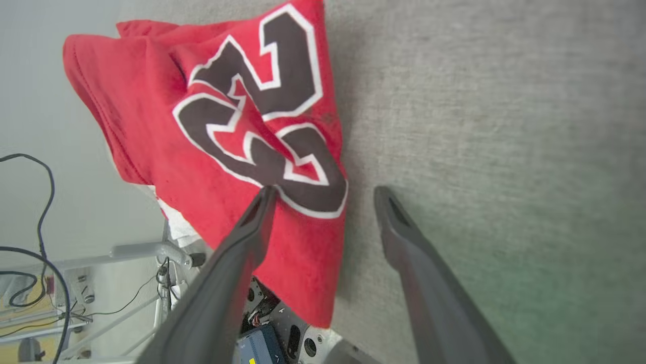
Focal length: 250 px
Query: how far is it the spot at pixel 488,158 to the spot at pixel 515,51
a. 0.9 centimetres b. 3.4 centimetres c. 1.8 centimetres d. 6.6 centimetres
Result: b
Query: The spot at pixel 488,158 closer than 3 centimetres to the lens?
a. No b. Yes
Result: a
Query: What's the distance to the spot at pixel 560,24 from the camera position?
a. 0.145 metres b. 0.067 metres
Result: b
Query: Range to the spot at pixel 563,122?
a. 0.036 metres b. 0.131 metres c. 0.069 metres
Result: c
